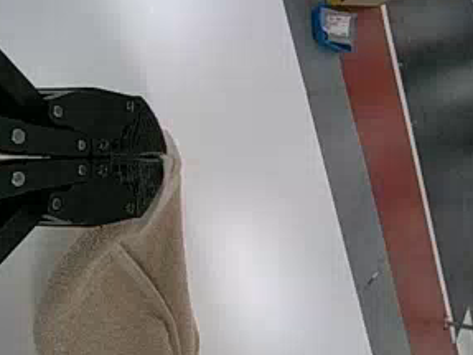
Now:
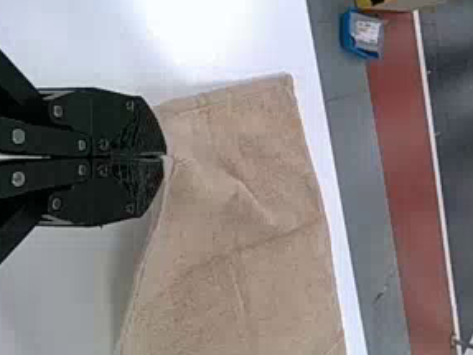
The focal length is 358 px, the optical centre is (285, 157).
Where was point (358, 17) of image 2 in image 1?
[328, 11]
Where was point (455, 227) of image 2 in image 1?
[439, 212]
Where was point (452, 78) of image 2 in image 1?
[424, 70]
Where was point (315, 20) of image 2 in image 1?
[287, 17]
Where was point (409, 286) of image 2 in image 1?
[399, 271]
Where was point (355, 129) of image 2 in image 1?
[334, 120]
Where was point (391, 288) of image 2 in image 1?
[383, 274]
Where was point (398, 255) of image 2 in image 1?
[385, 241]
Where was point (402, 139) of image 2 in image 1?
[381, 129]
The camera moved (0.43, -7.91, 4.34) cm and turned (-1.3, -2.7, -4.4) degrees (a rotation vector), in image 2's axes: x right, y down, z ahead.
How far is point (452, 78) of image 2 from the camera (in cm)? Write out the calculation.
In image 1: (424, 70)
Lens distortion: small
Without the rotation = (424, 70) rotated by (1.3, 2.7, 4.4) degrees = (451, 71)
Shift in y = 71 − 78 = -7 px, too small to triangulate
Depth ≈ 333.0 cm
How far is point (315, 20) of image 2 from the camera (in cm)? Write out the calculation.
In image 1: (287, 17)
Lens distortion: small
Without the rotation = (287, 17) rotated by (1.3, 2.7, 4.4) degrees = (315, 8)
Shift in y = 8 − 20 = -12 px
Pixels from centre = 8 − 157 = -149 px
Depth = (focal length × move down − pixels from centre × move ahead) ÷ shift = (358 × (-7.91) − (-149) × 4.34) ÷ (-12) = (-2831.78 − (-646.66)) ÷ (-12) = -2185.12 ÷ (-12) = 182.1 cm
